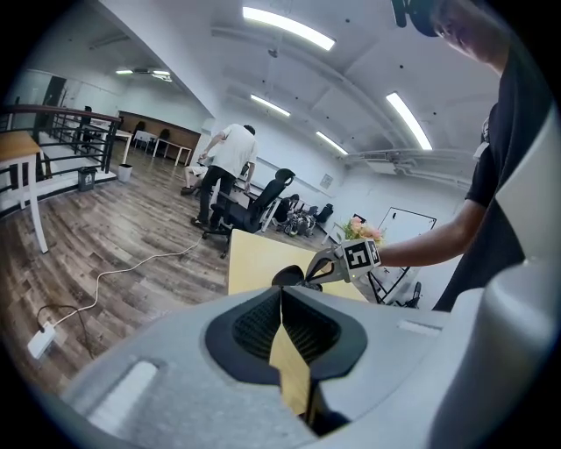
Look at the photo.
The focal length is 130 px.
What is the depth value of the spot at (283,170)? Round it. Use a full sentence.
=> In camera coordinates, the spot at (283,170) has a depth of 1.31 m.
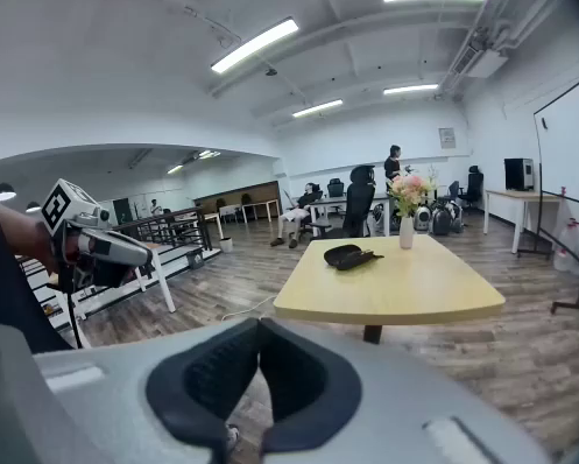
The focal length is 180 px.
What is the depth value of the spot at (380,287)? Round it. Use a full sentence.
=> In camera coordinates, the spot at (380,287) has a depth of 0.48 m.
